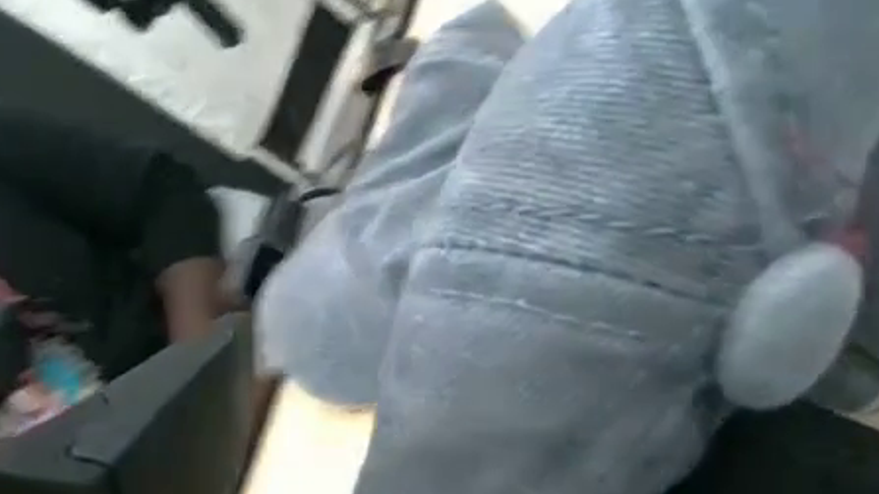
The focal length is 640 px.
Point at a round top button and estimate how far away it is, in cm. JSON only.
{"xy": [791, 327], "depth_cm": 6.2}
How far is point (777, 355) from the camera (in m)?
0.062
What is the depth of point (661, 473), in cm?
6.7
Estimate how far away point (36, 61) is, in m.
1.700
